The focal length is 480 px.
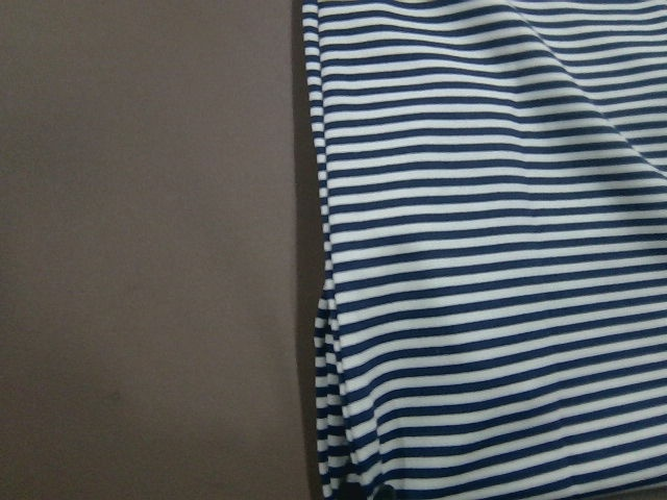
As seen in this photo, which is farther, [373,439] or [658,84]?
[658,84]

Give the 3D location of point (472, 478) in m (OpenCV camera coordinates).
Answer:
(0.046, 0.075, 0.162)

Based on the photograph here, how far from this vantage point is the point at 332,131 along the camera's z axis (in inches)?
7.05

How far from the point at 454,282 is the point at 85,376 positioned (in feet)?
0.412

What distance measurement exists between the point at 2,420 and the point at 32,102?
103 mm

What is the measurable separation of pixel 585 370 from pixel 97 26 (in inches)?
8.54

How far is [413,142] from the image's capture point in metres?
0.184

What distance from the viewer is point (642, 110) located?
0.674 ft

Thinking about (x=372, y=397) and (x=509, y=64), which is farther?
(x=509, y=64)

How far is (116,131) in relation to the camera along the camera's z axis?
0.547 ft

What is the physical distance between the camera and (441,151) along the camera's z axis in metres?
0.185

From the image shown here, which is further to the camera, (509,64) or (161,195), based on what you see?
(509,64)

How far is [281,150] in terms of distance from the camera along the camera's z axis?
17.7cm

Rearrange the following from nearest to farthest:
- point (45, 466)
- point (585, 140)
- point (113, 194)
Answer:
point (45, 466), point (113, 194), point (585, 140)

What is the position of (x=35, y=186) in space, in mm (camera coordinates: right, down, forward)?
(-97, -22, 158)

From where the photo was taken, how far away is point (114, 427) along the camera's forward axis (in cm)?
14.8

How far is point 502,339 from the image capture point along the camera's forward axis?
17.3cm

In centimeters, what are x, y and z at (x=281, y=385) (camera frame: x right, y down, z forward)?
(-1.7, 4.4, 16.0)

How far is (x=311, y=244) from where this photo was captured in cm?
17.2

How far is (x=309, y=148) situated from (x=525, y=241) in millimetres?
89

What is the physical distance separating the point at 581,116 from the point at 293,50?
0.381ft

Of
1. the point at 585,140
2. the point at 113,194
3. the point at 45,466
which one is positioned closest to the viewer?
the point at 45,466

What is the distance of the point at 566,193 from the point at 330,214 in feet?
0.319
